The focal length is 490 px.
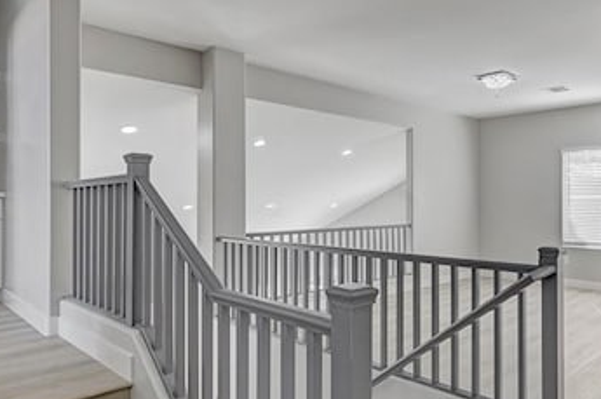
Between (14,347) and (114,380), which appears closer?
(114,380)

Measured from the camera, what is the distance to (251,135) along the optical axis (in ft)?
23.5

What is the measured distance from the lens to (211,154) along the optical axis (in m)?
4.83

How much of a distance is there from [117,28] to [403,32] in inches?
95.6

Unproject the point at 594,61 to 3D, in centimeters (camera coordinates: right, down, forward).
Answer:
(295, -138, 452)

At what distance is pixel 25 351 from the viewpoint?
9.84ft

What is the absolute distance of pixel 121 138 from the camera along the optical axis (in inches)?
256

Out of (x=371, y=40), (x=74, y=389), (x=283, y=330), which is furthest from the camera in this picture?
(x=371, y=40)

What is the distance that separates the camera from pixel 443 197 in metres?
7.21

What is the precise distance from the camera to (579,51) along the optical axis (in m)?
4.23

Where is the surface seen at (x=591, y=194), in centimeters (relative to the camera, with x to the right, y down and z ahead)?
(420, -8, 653)

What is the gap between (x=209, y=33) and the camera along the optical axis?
14.5 feet

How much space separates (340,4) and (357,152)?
4.88m

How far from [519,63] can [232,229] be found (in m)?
3.32

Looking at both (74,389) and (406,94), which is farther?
(406,94)

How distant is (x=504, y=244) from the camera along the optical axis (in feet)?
24.4

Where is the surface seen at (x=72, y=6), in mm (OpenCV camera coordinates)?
(-1420, -1238, 3380)

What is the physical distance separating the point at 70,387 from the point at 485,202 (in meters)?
6.74

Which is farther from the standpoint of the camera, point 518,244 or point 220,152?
point 518,244

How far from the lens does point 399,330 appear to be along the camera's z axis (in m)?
3.26

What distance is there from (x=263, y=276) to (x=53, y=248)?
1.65 m

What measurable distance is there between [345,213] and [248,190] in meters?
3.53

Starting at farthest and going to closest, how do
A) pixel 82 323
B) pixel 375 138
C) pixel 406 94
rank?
pixel 375 138 > pixel 406 94 > pixel 82 323
